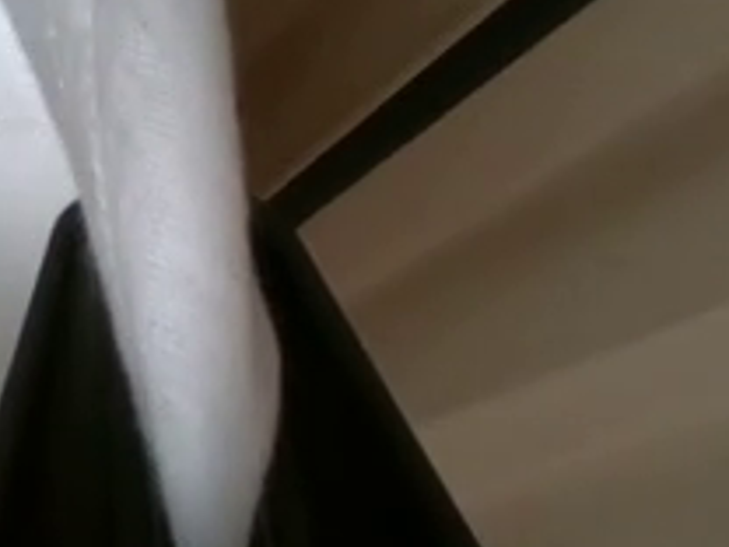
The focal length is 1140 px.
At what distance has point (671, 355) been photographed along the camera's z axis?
823 millimetres

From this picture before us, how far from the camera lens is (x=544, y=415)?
2.976 feet

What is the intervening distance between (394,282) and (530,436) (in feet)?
0.513

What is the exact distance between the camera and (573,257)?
2.726 feet

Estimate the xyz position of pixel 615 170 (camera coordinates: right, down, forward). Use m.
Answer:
(0.154, -0.066, 0.782)

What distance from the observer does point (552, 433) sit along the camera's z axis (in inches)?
35.81

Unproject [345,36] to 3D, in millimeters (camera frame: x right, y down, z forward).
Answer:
(-17, -172, 845)

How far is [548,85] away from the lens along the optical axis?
779mm

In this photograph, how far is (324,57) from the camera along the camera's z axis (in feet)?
2.830

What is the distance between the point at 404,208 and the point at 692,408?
0.240m

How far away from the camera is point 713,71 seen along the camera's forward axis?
71.8 centimetres

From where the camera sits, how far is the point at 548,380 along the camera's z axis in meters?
0.889

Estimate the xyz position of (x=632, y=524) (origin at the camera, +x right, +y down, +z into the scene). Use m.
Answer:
(0.191, 0.187, 0.906)

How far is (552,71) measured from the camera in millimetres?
772
